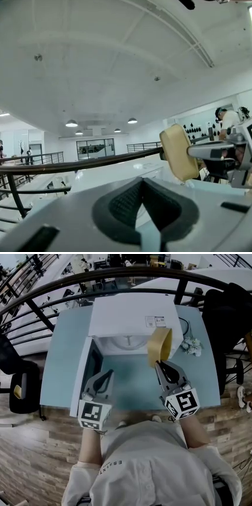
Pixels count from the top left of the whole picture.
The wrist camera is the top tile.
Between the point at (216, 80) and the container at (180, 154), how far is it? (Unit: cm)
400.6
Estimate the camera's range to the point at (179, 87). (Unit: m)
3.334
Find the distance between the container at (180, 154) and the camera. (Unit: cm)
19.5
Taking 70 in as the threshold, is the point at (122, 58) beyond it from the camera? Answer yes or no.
Yes.
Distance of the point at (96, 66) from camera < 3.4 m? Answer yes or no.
Yes.
